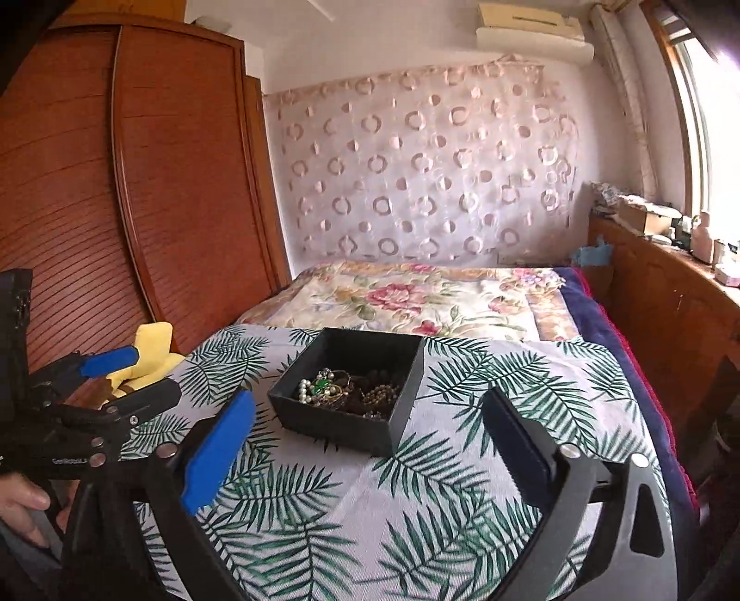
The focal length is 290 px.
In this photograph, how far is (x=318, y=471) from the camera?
0.234 m

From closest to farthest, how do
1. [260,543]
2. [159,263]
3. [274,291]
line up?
[260,543]
[159,263]
[274,291]

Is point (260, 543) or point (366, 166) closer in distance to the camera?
point (260, 543)

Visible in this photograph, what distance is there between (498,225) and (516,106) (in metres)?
0.916

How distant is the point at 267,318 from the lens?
1.047m

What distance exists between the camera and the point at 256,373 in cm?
38.2

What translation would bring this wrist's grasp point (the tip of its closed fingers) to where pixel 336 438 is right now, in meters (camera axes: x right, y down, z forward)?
(-0.032, 0.084, 0.123)

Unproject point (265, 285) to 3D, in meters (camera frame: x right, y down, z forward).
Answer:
(-0.533, -0.134, 1.403)

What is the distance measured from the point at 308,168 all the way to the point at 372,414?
2.211 meters

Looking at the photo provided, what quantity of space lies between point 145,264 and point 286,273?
168.8cm

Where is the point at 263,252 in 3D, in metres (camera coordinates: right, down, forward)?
(-0.538, -0.306, 1.369)

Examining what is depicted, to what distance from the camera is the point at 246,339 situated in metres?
0.473

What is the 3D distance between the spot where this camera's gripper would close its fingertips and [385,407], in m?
0.164

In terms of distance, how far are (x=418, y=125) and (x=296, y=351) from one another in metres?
1.907

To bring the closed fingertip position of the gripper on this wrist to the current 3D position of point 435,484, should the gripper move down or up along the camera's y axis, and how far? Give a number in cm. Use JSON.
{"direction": "down", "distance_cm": 11.0}

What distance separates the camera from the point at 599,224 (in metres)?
1.421

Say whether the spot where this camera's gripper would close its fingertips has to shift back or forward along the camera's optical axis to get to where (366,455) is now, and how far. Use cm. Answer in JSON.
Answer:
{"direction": "forward", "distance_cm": 11.6}

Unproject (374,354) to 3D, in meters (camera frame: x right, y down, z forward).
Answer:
(0.007, 0.051, 0.337)

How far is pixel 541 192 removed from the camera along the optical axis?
160.7cm

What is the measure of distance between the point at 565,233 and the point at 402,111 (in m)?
1.469

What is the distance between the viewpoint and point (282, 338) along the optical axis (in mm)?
461

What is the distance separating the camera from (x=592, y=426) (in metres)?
0.210

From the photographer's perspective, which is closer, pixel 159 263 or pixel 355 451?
pixel 355 451

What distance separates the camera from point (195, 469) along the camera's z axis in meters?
0.061

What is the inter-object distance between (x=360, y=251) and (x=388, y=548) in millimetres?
2208

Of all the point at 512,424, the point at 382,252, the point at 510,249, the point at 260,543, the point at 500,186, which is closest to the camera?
the point at 512,424
